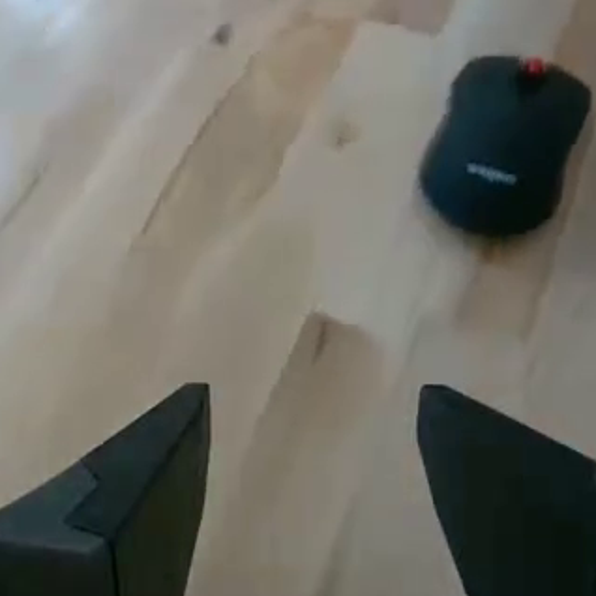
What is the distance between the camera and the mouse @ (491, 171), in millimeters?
Approximately 247 millimeters.

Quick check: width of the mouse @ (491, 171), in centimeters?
It's about 5.5 centimeters across.

